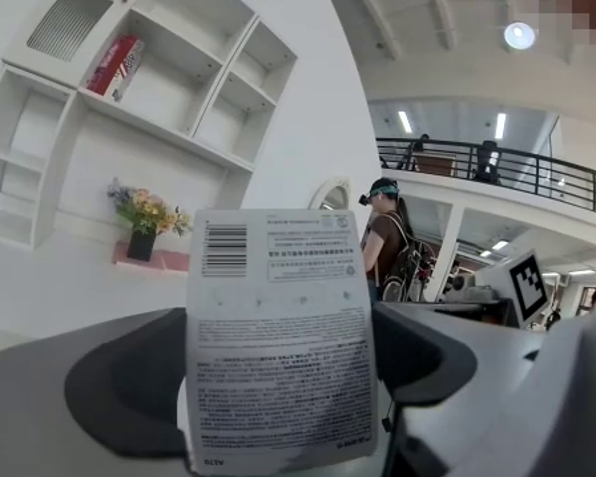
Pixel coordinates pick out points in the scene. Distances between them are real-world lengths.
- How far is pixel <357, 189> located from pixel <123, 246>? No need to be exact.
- Around 77 inches.
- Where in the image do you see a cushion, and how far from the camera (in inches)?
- Not in view.
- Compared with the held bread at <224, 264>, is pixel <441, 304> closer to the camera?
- Not in the image.
